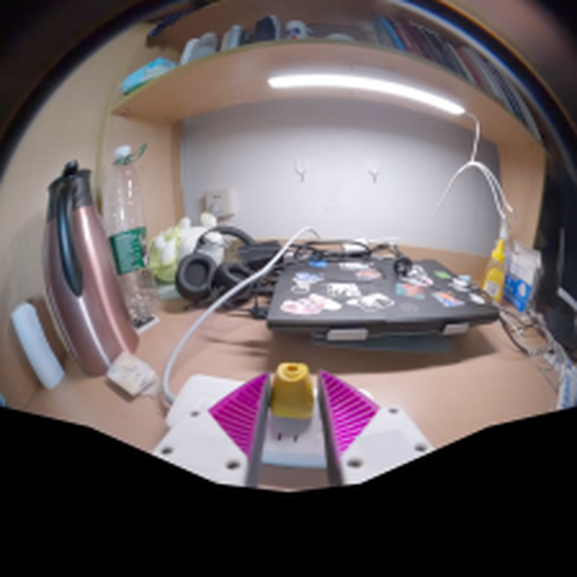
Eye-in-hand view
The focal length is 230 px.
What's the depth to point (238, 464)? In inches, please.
It's 2.5 inches away.
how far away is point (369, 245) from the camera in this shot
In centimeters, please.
Point (369, 245) sits about 44.4 centimeters away.
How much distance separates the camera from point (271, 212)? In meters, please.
Somewhere near 0.663 meters.
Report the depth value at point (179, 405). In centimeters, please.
Estimated at 16.6 centimeters.
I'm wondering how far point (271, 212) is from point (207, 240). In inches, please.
11.3 inches
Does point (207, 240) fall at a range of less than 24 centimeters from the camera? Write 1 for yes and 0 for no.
0
